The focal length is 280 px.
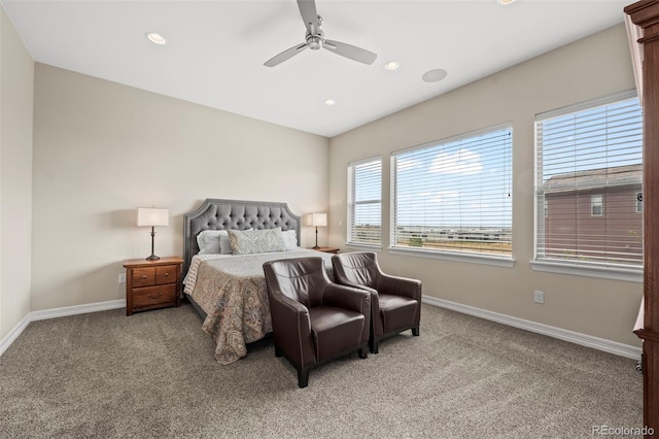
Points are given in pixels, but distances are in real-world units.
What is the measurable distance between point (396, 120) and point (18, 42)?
4.49 meters

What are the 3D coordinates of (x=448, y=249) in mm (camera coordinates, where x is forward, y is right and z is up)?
(3889, 1645, -420)

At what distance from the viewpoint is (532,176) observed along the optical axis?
304cm

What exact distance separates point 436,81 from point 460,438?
3606mm

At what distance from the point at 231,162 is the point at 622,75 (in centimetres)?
472

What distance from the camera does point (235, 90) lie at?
3801 mm

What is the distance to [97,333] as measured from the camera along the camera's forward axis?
2.91 metres

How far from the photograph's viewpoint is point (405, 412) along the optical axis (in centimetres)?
177

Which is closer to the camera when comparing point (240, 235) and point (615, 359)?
point (615, 359)

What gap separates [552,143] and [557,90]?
20.8 inches

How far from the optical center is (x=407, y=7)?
7.63ft

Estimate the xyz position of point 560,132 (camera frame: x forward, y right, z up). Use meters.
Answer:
(2.90, 2.38, 0.90)

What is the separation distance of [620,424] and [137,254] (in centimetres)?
494

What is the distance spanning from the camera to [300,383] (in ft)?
6.63

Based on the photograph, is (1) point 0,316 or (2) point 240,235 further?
(2) point 240,235

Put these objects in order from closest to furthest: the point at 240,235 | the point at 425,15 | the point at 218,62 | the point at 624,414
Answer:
the point at 624,414 < the point at 425,15 < the point at 218,62 < the point at 240,235

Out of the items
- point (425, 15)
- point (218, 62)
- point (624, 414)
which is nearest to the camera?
point (624, 414)

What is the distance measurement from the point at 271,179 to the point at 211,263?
219 cm

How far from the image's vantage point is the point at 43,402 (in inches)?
72.2

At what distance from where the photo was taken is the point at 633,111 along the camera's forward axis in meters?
2.48

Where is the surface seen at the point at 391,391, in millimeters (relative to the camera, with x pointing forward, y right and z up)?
(1987, 440, -1212)

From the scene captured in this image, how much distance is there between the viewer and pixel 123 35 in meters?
2.71

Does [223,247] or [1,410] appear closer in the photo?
[1,410]
